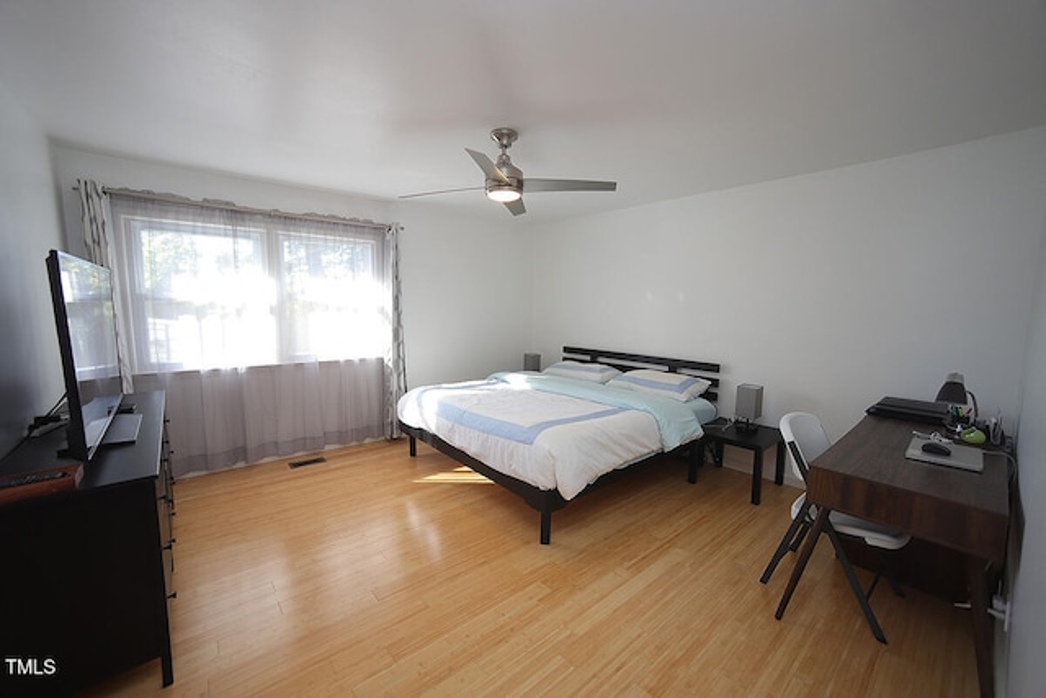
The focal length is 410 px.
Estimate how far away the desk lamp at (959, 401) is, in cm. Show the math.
Endpoints: (938, 389), (978, 415)
Real size ≈ 24.9 cm
Size in the image = √((978 - 938)² + (415 - 389)²) = 48 px
Distance from the camera = focal length × real size / size in the image = 410 × 24.9 / 48 = 212.7 cm
